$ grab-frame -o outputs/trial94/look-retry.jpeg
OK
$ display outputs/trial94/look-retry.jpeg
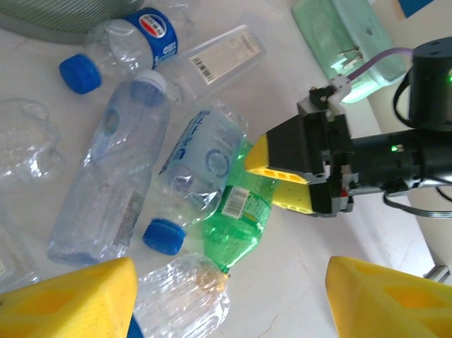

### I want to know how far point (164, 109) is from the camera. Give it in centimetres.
26.9

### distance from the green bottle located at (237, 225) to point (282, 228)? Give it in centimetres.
12.6

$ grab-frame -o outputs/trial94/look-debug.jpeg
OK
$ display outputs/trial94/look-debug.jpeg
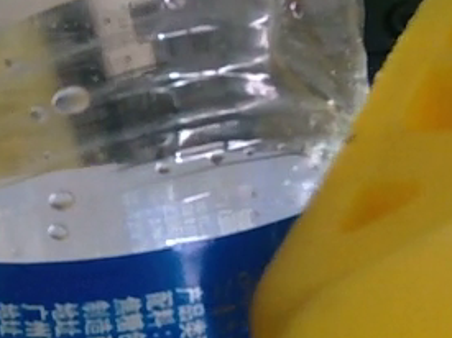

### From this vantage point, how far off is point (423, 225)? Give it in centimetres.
5.2

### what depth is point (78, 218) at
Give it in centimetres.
5.4

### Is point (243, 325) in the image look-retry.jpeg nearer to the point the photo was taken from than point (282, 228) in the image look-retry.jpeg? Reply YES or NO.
YES

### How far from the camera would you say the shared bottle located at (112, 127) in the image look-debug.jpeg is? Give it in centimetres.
5.7

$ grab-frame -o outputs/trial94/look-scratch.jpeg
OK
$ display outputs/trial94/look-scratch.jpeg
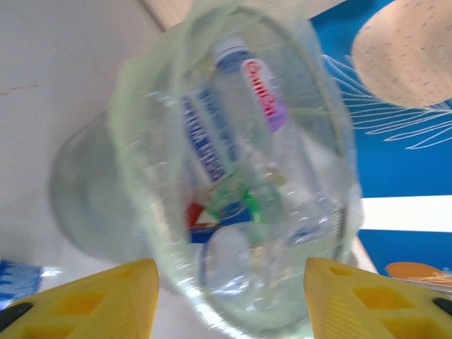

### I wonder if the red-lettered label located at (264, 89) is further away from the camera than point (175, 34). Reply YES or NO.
YES

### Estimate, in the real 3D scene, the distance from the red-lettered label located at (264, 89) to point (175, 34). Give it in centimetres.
9.2

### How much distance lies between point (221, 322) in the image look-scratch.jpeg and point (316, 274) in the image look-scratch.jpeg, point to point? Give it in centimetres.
10.4

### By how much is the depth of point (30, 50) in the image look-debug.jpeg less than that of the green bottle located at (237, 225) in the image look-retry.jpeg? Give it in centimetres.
19.7

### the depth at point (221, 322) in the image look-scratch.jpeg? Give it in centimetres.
16.2

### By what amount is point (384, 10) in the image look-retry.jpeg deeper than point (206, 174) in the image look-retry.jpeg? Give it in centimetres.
48.7

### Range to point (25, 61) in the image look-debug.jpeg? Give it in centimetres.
5.9

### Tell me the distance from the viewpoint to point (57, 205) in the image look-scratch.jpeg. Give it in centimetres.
35.0

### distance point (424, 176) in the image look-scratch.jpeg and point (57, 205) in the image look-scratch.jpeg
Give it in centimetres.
62.2

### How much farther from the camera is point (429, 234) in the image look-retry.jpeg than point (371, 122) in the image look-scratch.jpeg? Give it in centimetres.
18.5

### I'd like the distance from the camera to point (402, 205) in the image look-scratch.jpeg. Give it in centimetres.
60.3

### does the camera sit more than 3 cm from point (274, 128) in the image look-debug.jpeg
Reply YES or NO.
YES

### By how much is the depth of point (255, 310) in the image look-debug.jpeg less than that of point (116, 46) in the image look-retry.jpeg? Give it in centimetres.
19.5

